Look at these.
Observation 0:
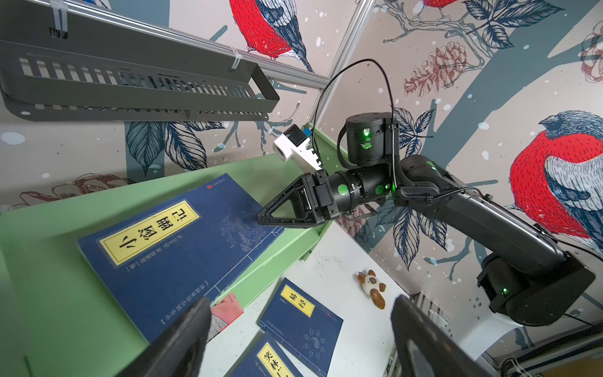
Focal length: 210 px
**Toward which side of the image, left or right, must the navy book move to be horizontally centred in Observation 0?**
right

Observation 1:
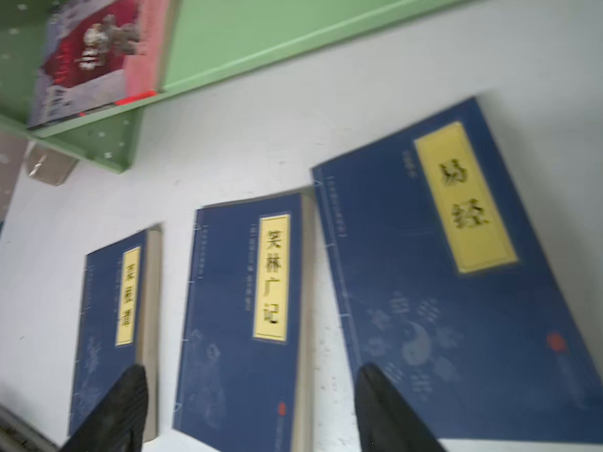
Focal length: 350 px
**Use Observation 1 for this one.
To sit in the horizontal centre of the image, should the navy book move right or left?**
left

